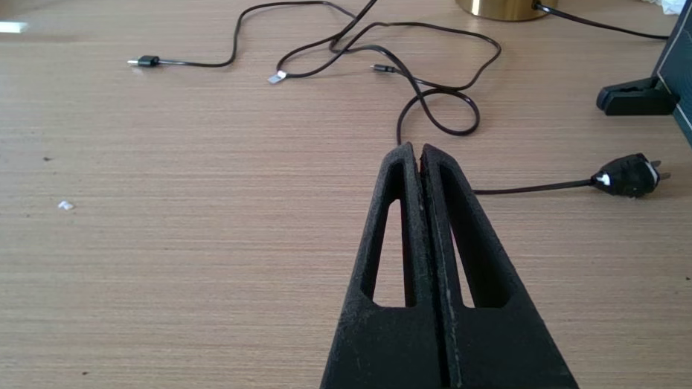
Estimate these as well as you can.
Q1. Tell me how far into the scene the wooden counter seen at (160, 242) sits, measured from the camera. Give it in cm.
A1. It's roughly 34.8 centimeters from the lens.

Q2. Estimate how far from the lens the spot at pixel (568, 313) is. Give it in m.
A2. The camera is 0.289 meters from the spot at pixel (568, 313).

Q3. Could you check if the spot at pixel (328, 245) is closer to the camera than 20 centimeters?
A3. no

